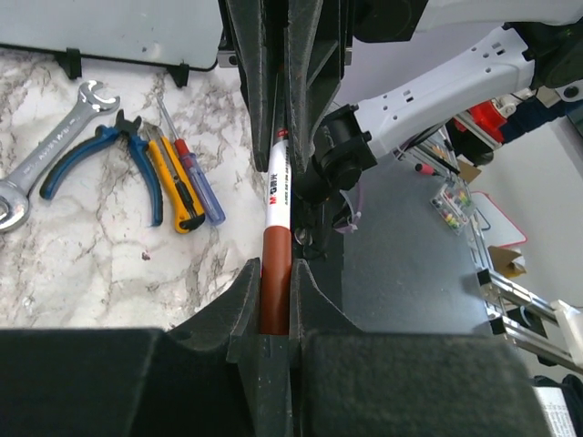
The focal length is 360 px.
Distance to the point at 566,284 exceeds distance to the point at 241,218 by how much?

Depth difference is 57.0 inches.

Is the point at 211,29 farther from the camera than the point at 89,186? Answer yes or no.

yes

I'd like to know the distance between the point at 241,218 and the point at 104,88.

It comes to 9.1 inches.

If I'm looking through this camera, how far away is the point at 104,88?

About 17.1 inches.

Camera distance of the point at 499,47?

15.4 inches or so.

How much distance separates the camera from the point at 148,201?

Its depth is about 15.7 inches.

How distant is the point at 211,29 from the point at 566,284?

About 87.2 inches apart.

